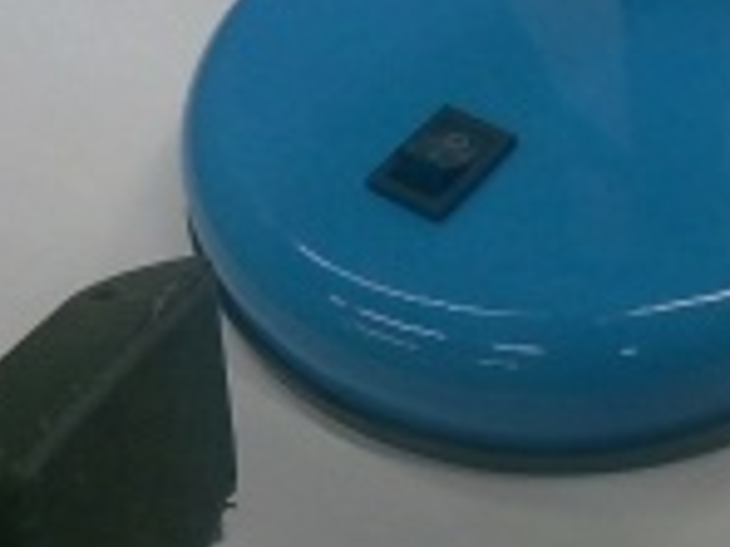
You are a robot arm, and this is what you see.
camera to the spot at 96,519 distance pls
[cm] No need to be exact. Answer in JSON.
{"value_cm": 8}
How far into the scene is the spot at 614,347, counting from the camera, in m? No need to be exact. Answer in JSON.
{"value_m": 0.15}
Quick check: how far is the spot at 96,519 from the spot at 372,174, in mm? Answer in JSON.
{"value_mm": 109}
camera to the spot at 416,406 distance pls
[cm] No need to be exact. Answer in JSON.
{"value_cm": 16}
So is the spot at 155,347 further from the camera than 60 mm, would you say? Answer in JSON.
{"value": true}
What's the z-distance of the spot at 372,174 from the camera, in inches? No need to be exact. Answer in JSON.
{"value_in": 7}
